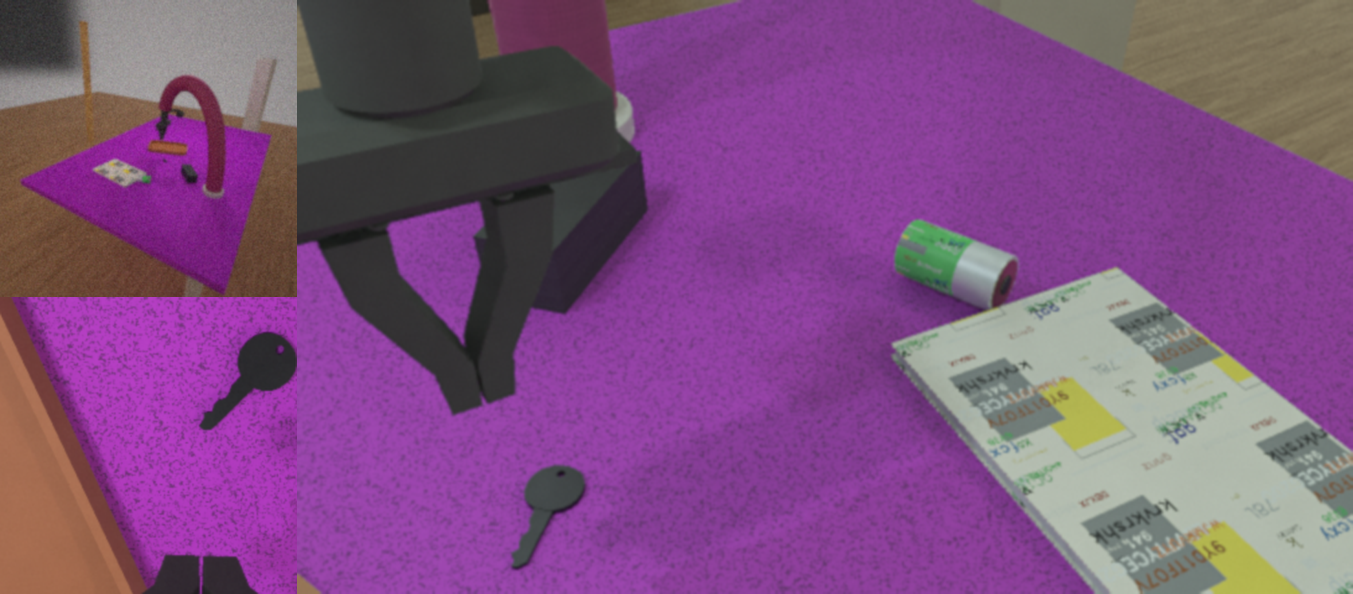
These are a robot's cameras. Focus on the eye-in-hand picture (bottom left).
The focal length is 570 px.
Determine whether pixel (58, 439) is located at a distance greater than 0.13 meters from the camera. yes
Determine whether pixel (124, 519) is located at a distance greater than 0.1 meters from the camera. yes
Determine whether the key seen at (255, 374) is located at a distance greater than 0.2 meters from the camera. yes
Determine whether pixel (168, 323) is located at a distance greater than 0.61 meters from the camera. no
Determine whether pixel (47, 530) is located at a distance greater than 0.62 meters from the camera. no
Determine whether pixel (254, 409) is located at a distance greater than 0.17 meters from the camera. yes
